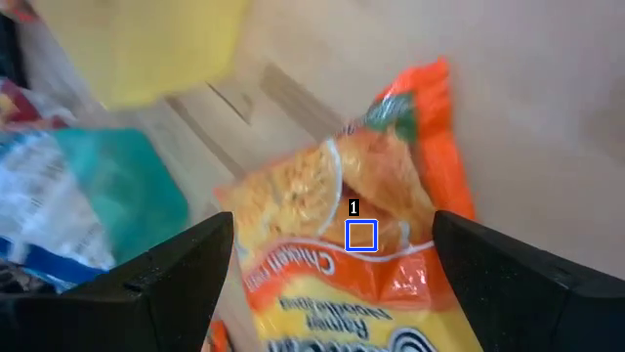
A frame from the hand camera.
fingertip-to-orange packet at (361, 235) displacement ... Right by 0.8 cm, down by 0.4 cm, forward by 0.3 cm
